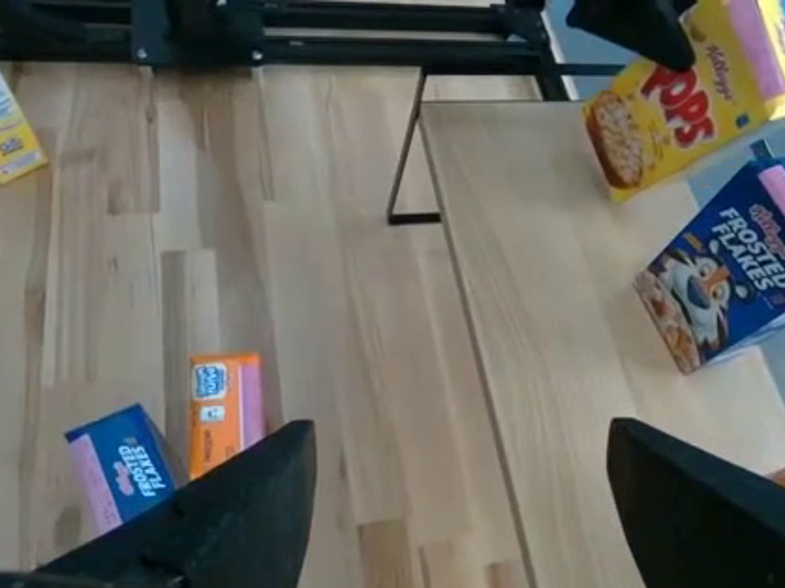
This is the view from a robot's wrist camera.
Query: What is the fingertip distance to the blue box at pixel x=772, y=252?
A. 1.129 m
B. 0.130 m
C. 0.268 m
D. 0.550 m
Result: C. 0.268 m
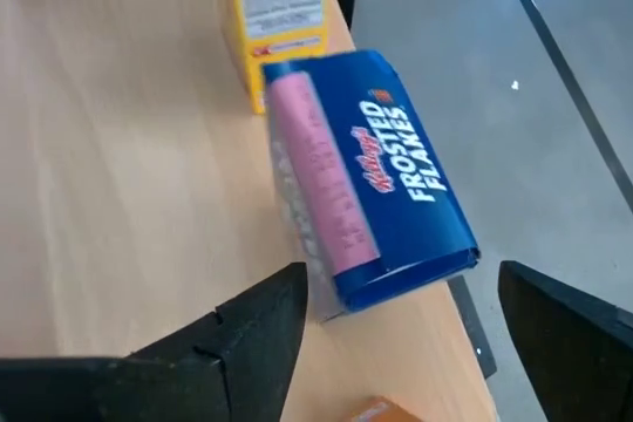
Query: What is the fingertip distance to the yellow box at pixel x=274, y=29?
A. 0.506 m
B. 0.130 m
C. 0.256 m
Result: B. 0.130 m
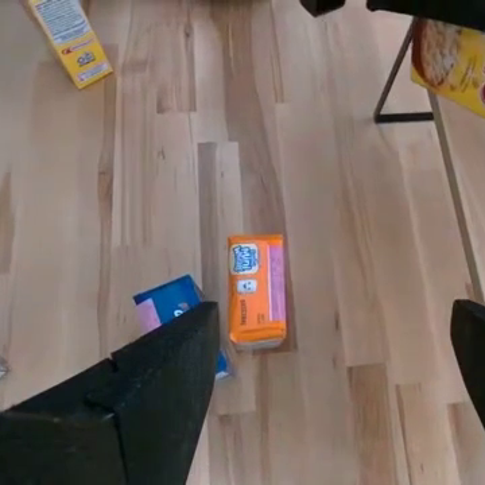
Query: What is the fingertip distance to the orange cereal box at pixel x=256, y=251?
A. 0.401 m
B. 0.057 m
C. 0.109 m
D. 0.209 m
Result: D. 0.209 m
